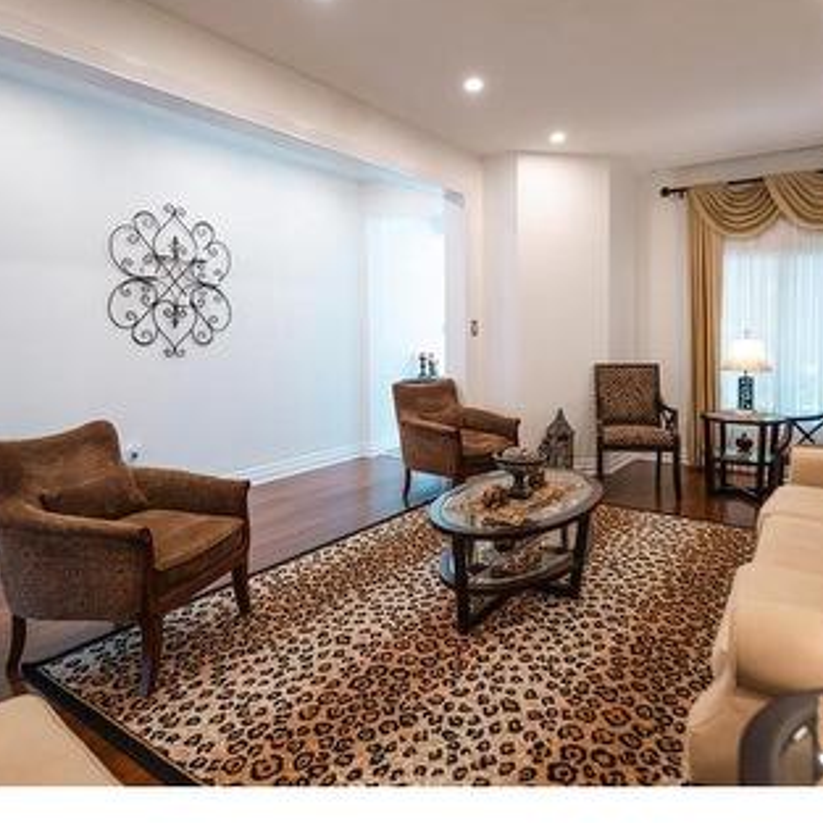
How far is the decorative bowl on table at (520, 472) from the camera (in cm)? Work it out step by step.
Edge pixels: (520, 446), (520, 499)
Actual size ~ 25.8 cm
Size in pixels = 499 - 446 = 53 px
Focal length ~ 570 px
Depth = focal length * actual size / size in pixels = 570 * 25.8 / 53 = 277.5 cm
